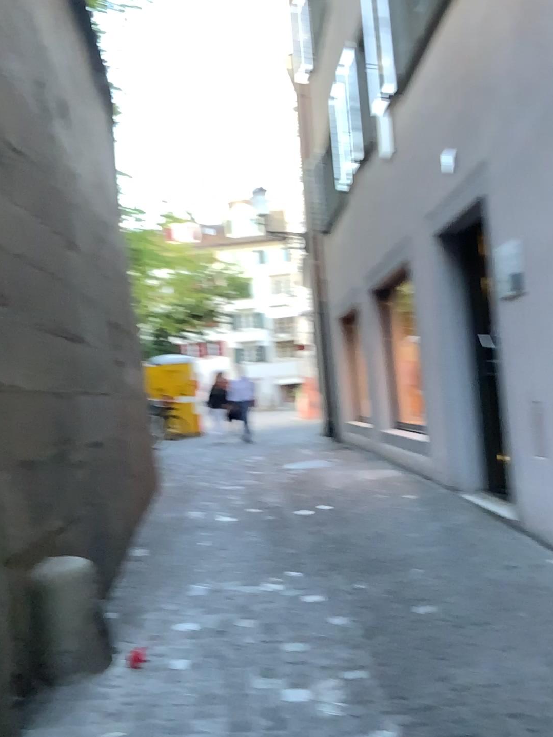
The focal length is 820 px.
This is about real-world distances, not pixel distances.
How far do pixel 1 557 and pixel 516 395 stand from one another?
8.51 feet

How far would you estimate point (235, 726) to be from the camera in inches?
109

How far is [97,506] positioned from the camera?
13.2ft

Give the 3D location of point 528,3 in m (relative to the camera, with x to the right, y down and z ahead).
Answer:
(1.22, -1.77, 3.98)

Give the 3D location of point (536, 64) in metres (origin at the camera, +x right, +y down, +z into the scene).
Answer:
(1.28, -1.50, 4.04)

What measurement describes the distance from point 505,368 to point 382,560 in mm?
1338

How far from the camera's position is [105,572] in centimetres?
415

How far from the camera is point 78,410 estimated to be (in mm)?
3846

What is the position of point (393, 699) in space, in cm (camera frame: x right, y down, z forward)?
(41, 116, 286)

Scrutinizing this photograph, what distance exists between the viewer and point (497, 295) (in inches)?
164

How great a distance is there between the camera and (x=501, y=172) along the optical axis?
4.19 meters

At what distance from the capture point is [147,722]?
2.81m

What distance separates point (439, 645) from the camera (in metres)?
3.31

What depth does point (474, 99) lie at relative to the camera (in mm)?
4439
